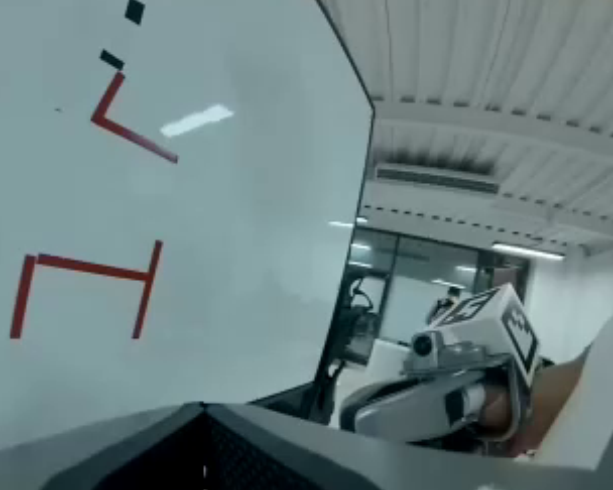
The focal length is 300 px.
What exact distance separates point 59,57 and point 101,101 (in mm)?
59

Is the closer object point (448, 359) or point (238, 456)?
point (238, 456)

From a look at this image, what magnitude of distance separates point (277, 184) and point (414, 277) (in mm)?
4868

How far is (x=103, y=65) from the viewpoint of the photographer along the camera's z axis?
0.750ft

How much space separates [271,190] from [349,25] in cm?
202.1

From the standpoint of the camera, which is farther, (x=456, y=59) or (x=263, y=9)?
(x=456, y=59)

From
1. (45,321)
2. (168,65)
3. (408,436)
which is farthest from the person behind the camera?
(168,65)

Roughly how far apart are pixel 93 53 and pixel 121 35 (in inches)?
1.65

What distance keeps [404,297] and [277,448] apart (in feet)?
17.158

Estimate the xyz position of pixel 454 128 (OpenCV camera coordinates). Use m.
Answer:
(1.301, -0.980, 2.585)

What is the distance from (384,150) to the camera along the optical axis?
3.574 meters

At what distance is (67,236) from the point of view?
0.728 feet

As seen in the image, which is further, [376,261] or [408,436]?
[376,261]

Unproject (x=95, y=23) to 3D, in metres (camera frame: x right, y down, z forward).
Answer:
(-0.185, -0.225, 0.210)

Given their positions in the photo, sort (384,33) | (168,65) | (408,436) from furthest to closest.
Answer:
(384,33) → (168,65) → (408,436)

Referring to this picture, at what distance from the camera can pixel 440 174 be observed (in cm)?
346.0

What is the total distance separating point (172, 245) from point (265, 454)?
31.5 cm

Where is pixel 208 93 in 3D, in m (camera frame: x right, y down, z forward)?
(-0.117, -0.200, 0.360)

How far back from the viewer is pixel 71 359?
235mm

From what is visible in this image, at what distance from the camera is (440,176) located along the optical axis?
11.341 feet

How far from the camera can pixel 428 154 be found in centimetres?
342.1

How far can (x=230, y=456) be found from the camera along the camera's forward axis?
84 mm

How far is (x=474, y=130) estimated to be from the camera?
8.227ft
